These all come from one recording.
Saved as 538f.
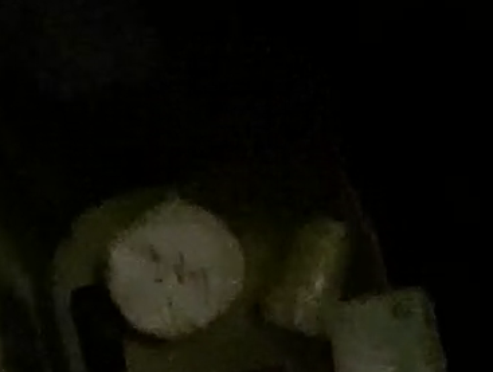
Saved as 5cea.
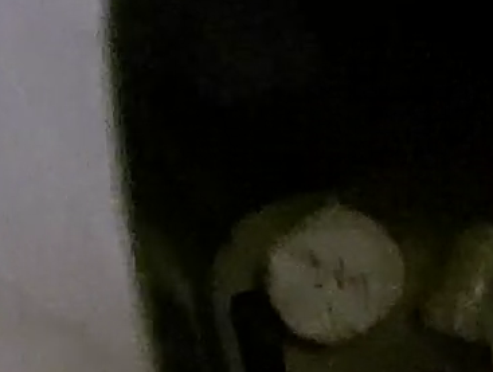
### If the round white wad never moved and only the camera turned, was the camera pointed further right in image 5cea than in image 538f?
No

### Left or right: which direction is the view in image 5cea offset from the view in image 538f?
Left

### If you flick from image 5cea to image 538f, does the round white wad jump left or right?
Left

